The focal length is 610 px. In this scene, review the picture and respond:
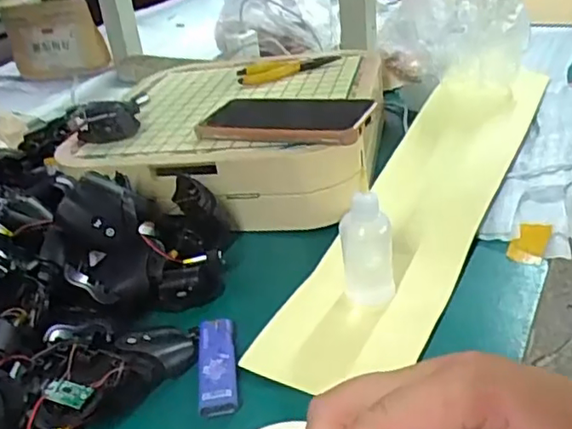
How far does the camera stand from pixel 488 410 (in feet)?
0.622

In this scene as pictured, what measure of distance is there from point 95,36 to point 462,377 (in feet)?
3.059

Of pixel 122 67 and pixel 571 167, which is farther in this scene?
pixel 122 67

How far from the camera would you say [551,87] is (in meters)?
0.753

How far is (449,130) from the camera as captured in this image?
625 mm

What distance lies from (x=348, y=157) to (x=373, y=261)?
0.348 ft

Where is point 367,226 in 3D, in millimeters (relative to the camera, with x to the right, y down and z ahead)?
(56, 9, 421)

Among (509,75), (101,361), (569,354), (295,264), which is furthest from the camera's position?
(569,354)

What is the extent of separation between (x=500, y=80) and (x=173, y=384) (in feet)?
1.653

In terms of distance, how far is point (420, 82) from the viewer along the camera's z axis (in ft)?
2.314

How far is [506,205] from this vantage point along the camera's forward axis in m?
0.530

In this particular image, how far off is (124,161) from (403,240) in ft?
0.828

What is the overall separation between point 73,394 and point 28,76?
844mm

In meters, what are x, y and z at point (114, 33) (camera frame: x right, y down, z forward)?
(-0.291, -0.307, 1.038)

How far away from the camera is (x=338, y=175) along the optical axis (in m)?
0.512

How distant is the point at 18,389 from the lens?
0.347 meters

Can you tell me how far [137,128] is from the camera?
60.2 cm

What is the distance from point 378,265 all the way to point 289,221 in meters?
0.120

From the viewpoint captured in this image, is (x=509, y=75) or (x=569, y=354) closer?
(x=509, y=75)

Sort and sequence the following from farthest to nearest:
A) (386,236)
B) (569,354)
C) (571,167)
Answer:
(569,354) → (571,167) → (386,236)

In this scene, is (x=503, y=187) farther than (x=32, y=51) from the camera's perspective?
No

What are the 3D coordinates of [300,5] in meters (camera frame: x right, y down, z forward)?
(0.020, -0.304, 0.888)

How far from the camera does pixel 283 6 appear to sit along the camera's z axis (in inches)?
34.81
